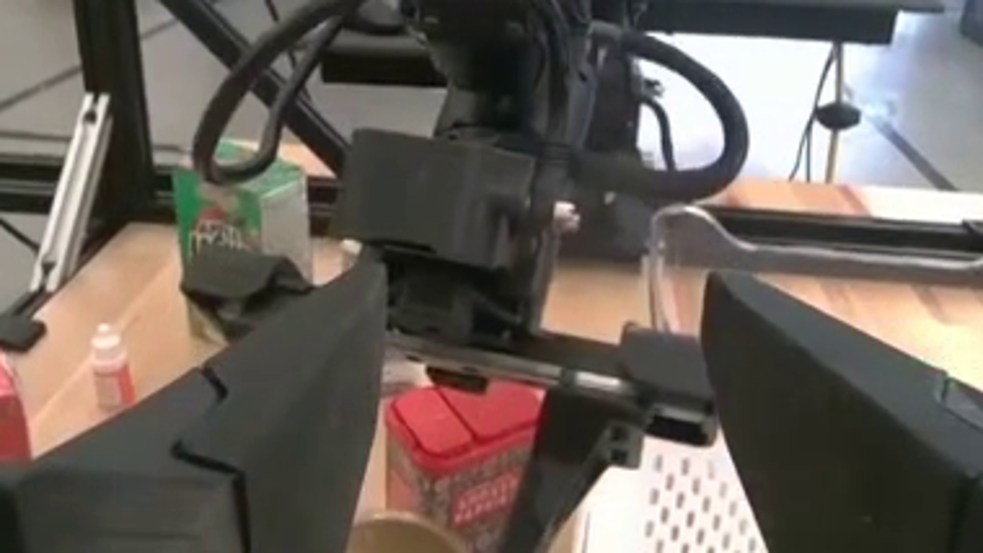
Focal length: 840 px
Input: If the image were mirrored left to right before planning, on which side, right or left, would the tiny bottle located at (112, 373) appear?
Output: right
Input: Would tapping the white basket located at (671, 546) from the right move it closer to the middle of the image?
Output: yes
